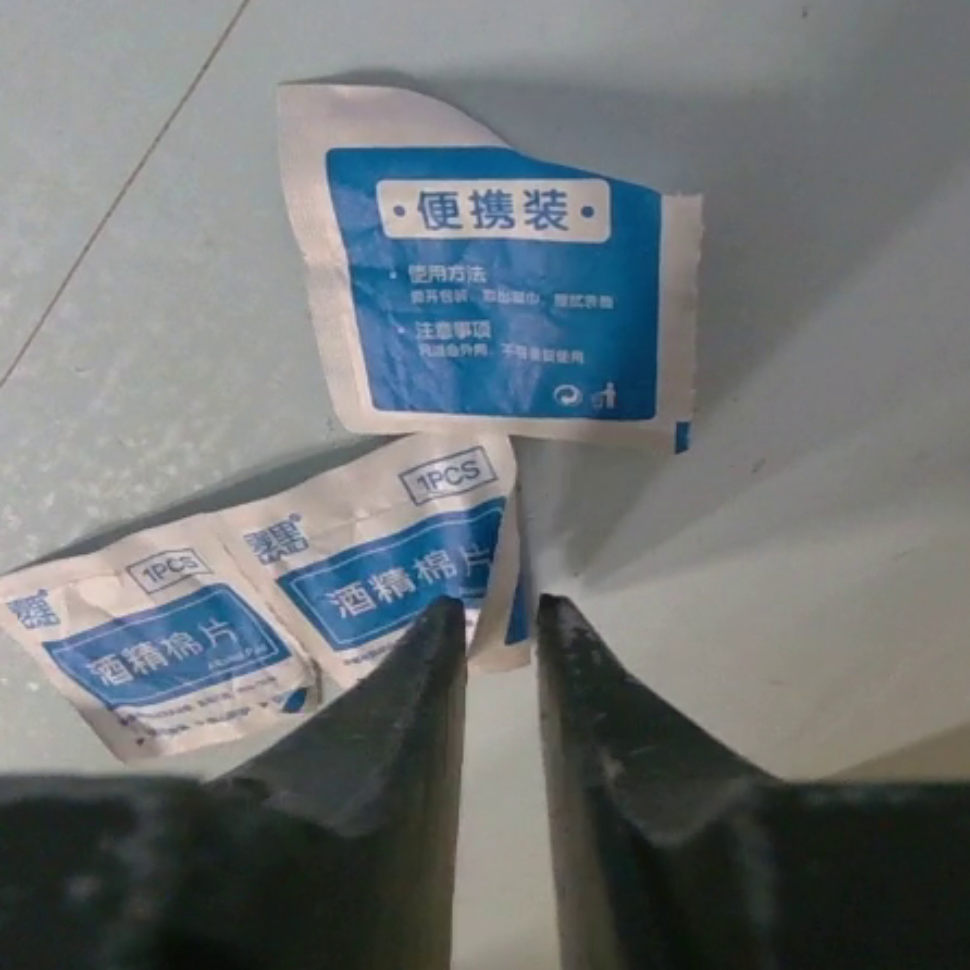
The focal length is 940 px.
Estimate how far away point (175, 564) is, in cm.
15.0
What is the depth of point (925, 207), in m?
0.11
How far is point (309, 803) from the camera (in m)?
0.07
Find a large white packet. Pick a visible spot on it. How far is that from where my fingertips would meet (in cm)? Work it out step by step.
Where the fingertips would meet: pixel (500, 612), depth: about 14.9 cm
Large white packet: pixel (499, 262), depth: about 11.2 cm
Ahead = object depth - fingertip depth = 11.2 - 14.9 = -3.7 cm
Right of the fingertips: about 0.0 cm
Down from the fingertips: about -4.6 cm
Distance = sqrt(ahead^2 + right^2 + down^2) = sqrt((-3.7)^2 + 0.0^2 + (-4.6)^2) = 5.9 cm
